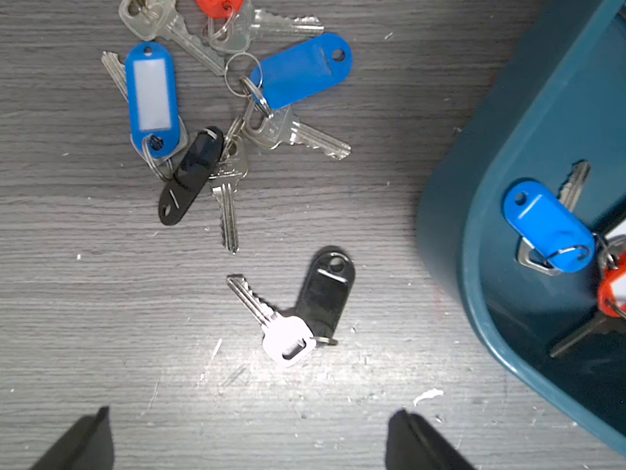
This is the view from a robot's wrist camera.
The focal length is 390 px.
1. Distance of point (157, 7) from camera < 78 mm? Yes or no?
no
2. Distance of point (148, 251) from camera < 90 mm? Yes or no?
no
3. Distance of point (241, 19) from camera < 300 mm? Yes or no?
yes
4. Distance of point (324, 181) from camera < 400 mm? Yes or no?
yes
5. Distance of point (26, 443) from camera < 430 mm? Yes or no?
yes
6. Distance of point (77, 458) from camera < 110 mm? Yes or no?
yes
